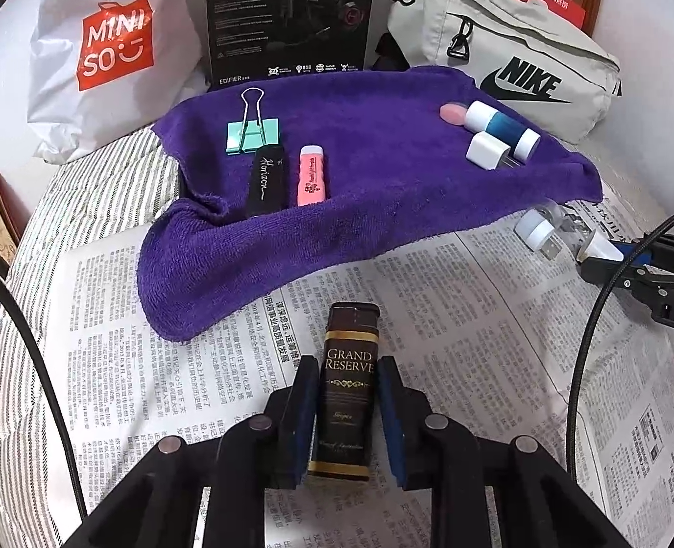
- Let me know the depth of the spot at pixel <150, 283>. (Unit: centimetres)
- 11.5 centimetres
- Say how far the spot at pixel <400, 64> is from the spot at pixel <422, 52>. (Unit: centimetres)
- 7.4 centimetres
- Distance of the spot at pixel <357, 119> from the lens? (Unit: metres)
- 0.259 metres
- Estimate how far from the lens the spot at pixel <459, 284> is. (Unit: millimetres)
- 156 millimetres
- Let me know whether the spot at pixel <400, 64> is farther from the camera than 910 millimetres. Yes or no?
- no
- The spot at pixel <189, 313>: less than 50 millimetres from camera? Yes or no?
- no
